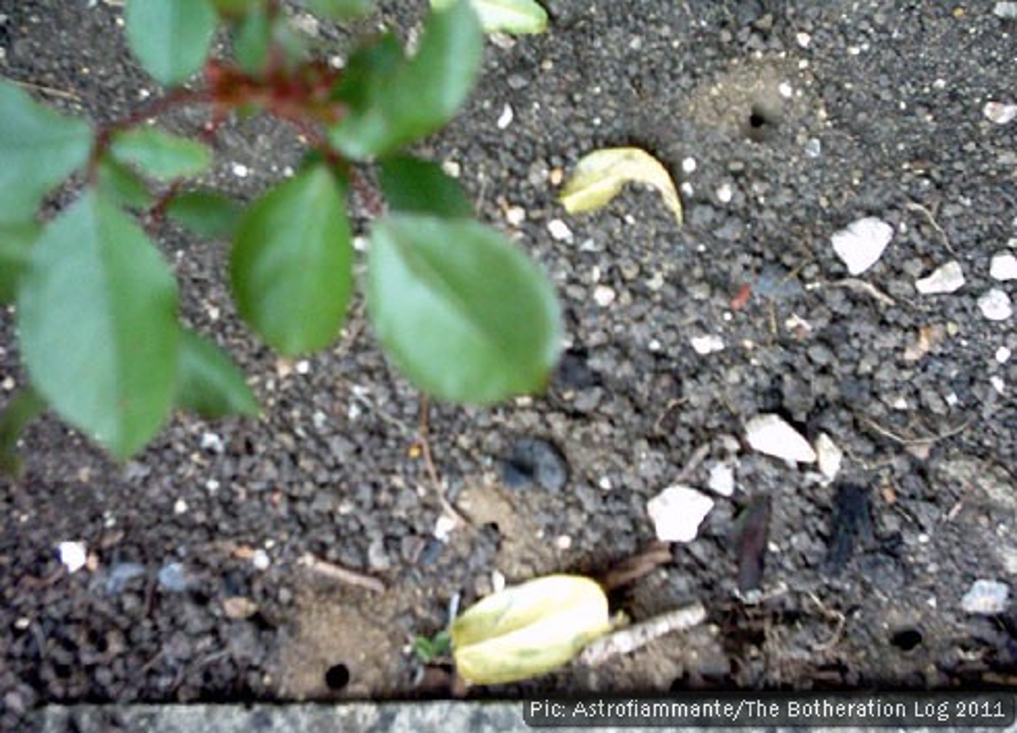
Query: what is distance of the twig at [430, 464] to the camera
[m] Answer in a sentence.
Result: Along the camera's viewing axis, the twig at [430, 464] is 0.426 metres out.
Query: How far does the white stone chip at [779, 439] lie from the point of view of this shot (m)? Answer in a sentence.
Result: The depth of the white stone chip at [779, 439] is 0.424 metres.
Query: What's the 3D distance the white stone chip at [779, 439] to point [158, 381] (m)? Reply in plain English.
Result: Straight-line distance, the white stone chip at [779, 439] to point [158, 381]: 0.188 metres.
Query: Work out how far the green leaf at [100, 324] is from the camera's viewpoint. [m] Answer in a sentence.
Result: Measured from the camera, the green leaf at [100, 324] is 0.278 metres away.
Query: Check: the dried leaf fragment at [528, 630] nearer than 0.9 metres to camera? (Y/N)
Result: Y
Query: Compute the depth of point [993, 88] in camera coordinates. [m] Answer in a sentence.
Result: Seen from the camera, point [993, 88] lies at a depth of 0.454 metres.
